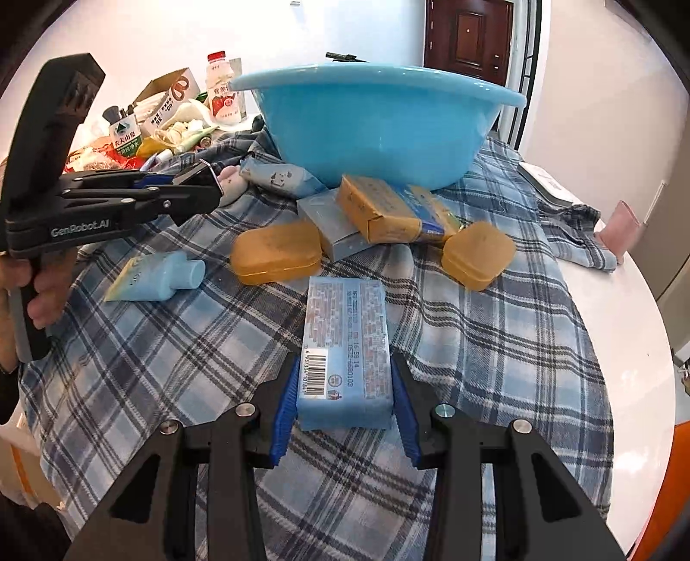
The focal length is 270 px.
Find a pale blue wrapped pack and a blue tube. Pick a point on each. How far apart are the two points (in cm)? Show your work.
Pale blue wrapped pack: pixel (347, 345), depth ≈ 11.7 cm
Blue tube: pixel (155, 276), depth ≈ 15.4 cm
Difference in the image plane ≈ 14.1 cm
Depth difference = 15.4 − 11.7 = 3.7 cm
Total distance = √(difference in the image plane² + depth difference²) = √(14.1² + 3.7²) = 14.6 cm
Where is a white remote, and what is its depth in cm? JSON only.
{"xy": [544, 177], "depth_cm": 27.5}
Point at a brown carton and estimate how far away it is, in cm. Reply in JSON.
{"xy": [388, 211], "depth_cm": 15.2}
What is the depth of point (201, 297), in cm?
16.5
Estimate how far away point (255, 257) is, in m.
0.16
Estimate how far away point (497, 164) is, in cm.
31.5
